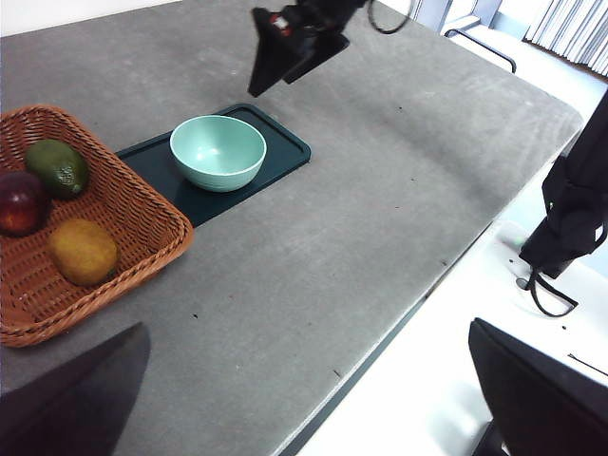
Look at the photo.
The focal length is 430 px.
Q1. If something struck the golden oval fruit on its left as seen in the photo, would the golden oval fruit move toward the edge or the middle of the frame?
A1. the middle

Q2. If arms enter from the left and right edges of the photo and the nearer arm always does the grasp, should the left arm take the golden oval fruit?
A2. yes

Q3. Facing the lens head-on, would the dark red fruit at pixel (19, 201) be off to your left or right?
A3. right

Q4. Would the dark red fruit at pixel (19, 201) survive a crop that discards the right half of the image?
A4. yes

